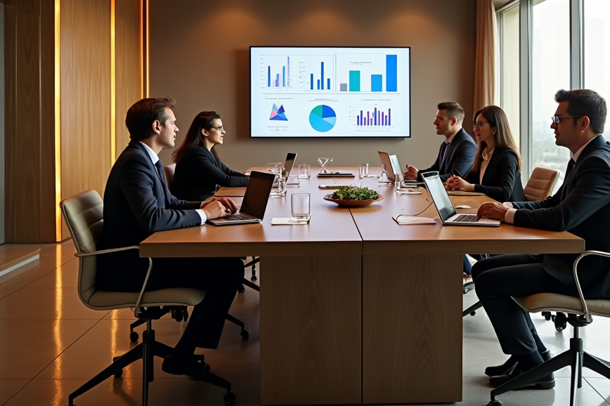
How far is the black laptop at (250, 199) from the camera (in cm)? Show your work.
Edge pixels: (271, 172), (223, 225)
Actual size ≈ 33.2 cm
Apparent size = √((271 - 223)² + (225 - 172)²) = 72 px
Focal length ≈ 640 px
Depth = focal length · actual size / apparent size = 640 · 33.2 / 72 = 295.1 cm
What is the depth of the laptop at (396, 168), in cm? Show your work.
Edge pixels: (380, 150), (410, 185)
Actual size ≈ 33.7 cm
Apparent size = √((410 - 380)² + (185 - 150)²) = 46 px
Depth = focal length · actual size / apparent size = 640 · 33.7 / 46 = 468.9 cm
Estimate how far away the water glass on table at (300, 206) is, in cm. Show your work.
Edge pixels: (300, 192), (300, 221)
Actual size ≈ 13.2 cm
Apparent size = 221 - 192 = 29 px
Depth = focal length · actual size / apparent size = 640 · 13.2 / 29 = 291.3 cm
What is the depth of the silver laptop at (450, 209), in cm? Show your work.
Edge pixels: (423, 172), (493, 226)
Actual size ≈ 39.7 cm
Apparent size = √((493 - 423)² + (226 - 172)²) = 88 px
Depth = focal length · actual size / apparent size = 640 · 39.7 / 88 = 288.7 cm
